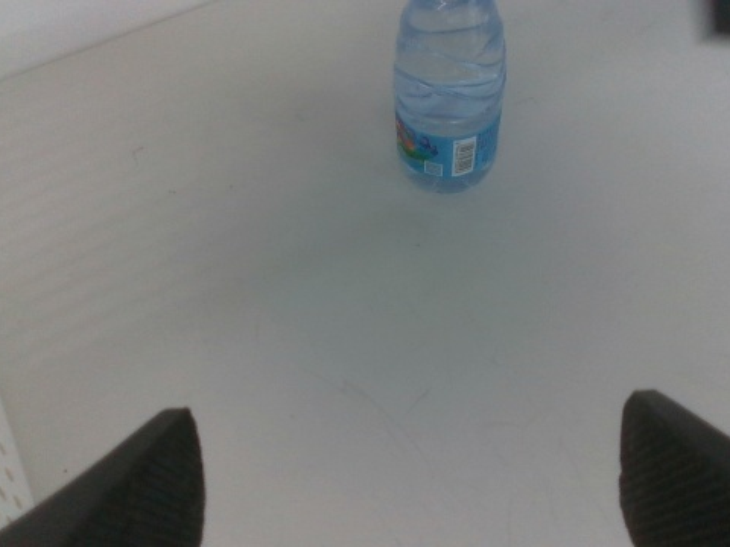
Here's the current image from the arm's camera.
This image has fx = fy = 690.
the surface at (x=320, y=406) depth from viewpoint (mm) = 386
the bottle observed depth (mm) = 372
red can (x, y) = Not in frame
